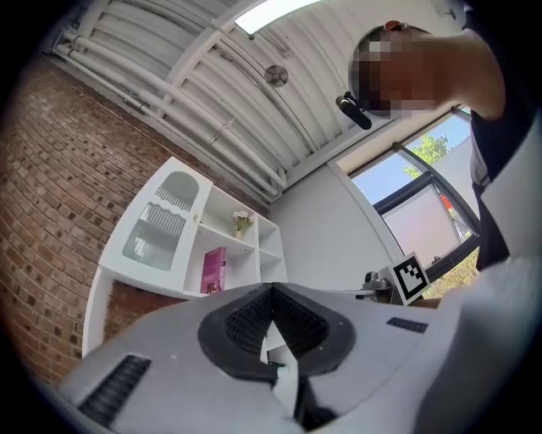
If I'm looking through this camera, how far away is the pink book at column 213, row 269 (m)? Return JSON. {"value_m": 0.586}
If I'm looking through this camera, how far away is the point at column 323, row 264 (m)? Return JSON. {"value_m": 1.133}
If I'm looking through this camera, how far away is the point at column 175, row 125 (m)? Return JSON. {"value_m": 0.958}
If I'm looking through this camera, how far away is the point at column 239, row 132 (m)? Return JSON. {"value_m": 1.467}
If I'm looking through this camera, how far away is the point at column 308, row 115 (m)? Return JSON. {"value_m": 1.398}
If I'm looking through this camera, how far away is the point at column 373, row 129 (m)? Return JSON. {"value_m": 1.250}
I'm checking: the point at column 295, row 147 further than 4 m from the camera? Return JSON. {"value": false}
Estimate how far from the lens the point at column 204, row 106 is. Measure in m. Return JSON. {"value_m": 1.113}
